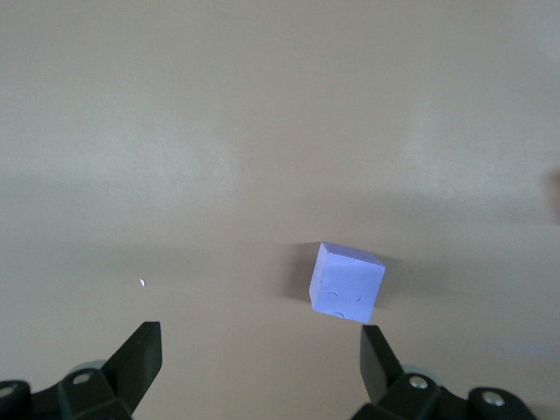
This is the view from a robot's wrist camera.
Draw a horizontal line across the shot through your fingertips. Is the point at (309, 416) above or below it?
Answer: Below
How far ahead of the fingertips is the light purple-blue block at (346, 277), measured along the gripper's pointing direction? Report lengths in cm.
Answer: 16.8 cm
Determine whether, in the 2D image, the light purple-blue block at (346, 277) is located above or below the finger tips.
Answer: Above
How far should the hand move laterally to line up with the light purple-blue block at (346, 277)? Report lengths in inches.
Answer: Right 2.9 in
